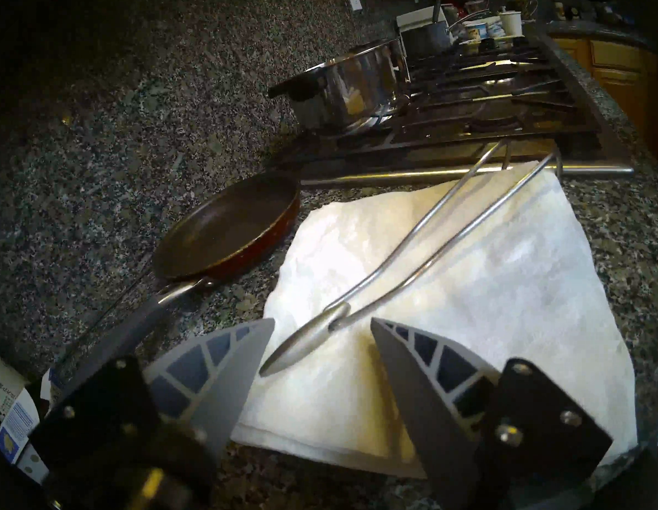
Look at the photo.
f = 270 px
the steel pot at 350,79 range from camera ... 0.331 meters
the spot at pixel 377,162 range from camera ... 0.338 meters
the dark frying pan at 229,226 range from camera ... 0.361 meters
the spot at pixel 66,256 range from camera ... 0.292 meters
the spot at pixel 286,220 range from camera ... 0.278 meters
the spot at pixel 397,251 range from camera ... 0.156 meters
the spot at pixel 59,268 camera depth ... 0.285 meters
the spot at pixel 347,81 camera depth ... 0.333 meters
